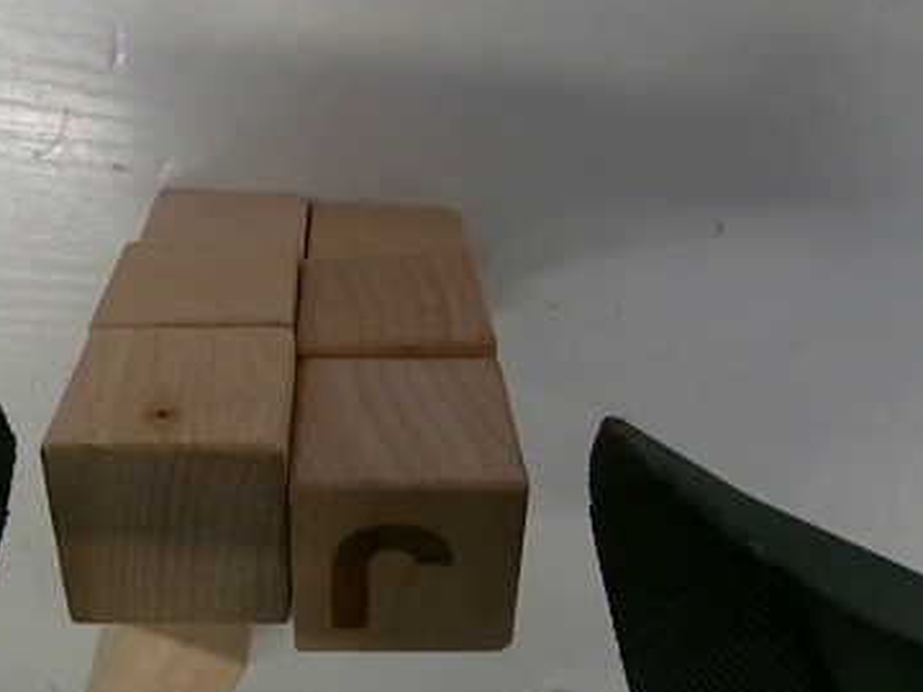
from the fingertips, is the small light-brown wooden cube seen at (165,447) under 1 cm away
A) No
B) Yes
A
